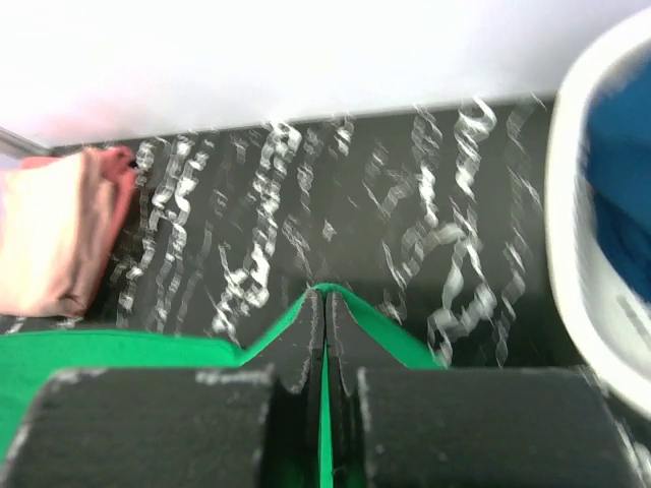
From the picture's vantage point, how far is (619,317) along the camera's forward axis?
0.27 m

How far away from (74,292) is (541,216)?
1.712 feet

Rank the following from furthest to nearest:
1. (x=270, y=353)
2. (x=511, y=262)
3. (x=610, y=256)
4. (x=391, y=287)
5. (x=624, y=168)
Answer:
(x=391, y=287), (x=511, y=262), (x=610, y=256), (x=624, y=168), (x=270, y=353)

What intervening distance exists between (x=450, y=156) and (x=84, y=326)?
49.2 centimetres

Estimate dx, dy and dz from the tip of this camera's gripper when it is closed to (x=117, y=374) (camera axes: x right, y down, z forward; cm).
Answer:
(-1.7, -0.8, -11.5)

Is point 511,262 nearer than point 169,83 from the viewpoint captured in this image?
Yes

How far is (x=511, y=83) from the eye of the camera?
34.0cm

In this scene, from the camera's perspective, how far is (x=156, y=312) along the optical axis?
0.47m

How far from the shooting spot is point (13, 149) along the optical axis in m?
0.69

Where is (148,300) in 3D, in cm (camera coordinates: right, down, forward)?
(-21.9, 6.3, 47.8)

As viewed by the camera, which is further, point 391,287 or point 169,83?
point 169,83

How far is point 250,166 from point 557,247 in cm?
34.7

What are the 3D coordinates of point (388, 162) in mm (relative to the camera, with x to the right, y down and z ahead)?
(57, -84, 390)

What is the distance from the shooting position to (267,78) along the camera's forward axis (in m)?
0.40

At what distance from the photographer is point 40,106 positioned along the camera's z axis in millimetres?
554

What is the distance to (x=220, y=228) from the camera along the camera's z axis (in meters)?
0.46

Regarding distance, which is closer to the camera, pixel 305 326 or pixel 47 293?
pixel 305 326

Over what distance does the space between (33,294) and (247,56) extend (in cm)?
40.6

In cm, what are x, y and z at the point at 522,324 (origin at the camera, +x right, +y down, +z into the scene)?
(14.4, 5.7, 29.7)

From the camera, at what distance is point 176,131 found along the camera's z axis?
21.73 inches

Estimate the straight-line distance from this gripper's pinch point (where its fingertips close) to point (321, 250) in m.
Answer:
0.24

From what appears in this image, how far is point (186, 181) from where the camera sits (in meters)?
0.51

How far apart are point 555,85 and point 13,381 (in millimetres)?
579

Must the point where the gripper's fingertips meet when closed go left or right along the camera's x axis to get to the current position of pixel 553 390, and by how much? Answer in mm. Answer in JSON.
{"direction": "right", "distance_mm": 21}

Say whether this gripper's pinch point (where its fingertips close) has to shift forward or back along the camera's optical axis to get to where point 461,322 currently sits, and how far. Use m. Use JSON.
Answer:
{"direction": "forward", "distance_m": 0.167}

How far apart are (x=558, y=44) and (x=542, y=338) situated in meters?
0.22

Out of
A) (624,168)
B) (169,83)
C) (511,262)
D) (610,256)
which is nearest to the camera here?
(624,168)
